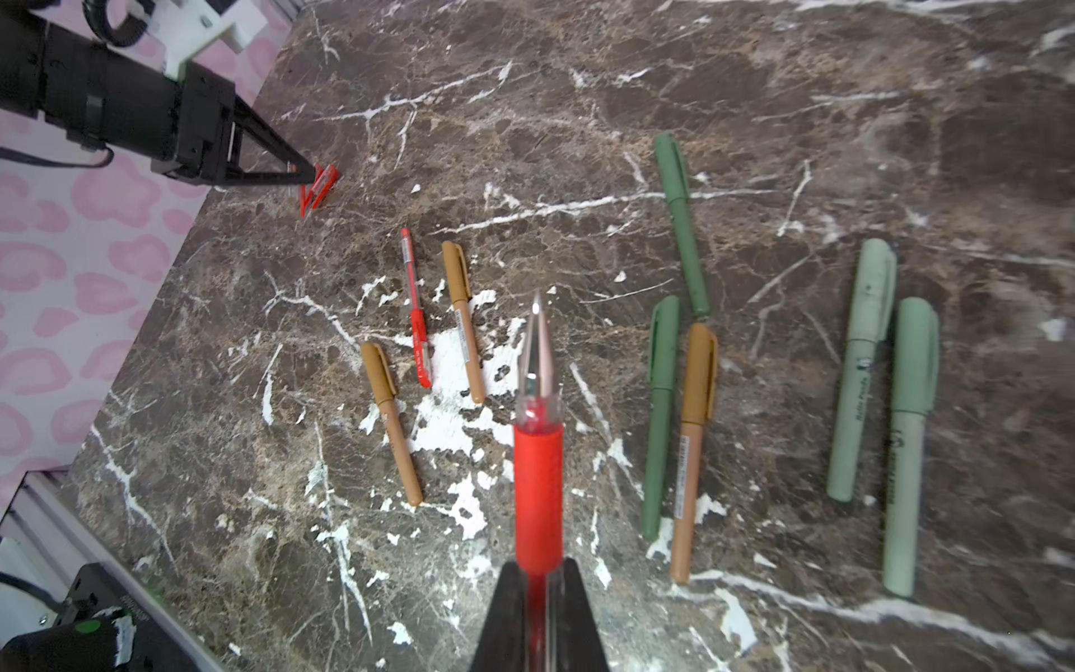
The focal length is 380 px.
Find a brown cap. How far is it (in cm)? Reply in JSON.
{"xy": [700, 381], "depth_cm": 22.6}
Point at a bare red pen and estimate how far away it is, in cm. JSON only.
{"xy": [539, 414], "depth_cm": 7.9}
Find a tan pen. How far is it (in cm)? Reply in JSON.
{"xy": [375, 360], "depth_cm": 32.1}
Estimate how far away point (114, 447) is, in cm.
43.5
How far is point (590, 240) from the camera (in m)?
0.293
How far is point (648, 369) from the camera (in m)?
0.246
